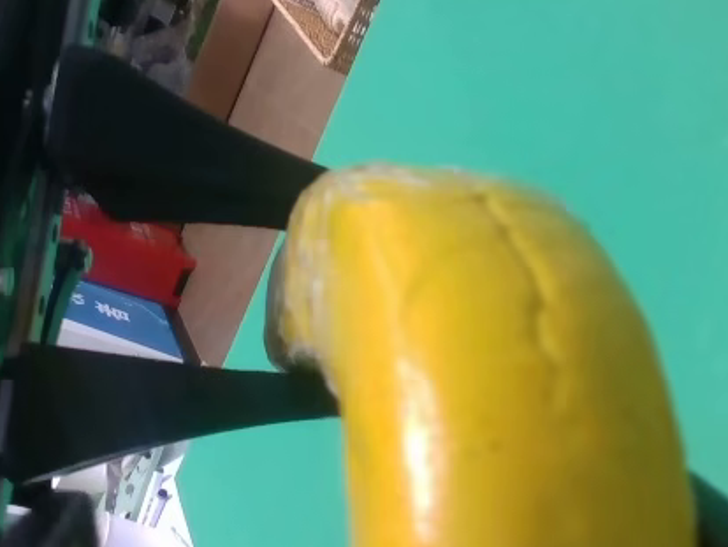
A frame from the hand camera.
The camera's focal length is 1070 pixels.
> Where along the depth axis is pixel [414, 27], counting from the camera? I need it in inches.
Somewhere near 24.3in.
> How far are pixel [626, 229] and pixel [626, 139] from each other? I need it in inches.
1.5in
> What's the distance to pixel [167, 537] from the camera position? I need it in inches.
That's 52.9in.
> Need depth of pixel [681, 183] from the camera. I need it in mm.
It's 376mm away.
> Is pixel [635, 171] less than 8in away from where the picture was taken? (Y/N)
N
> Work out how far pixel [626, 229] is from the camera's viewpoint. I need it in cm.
Maybe 39.3cm.
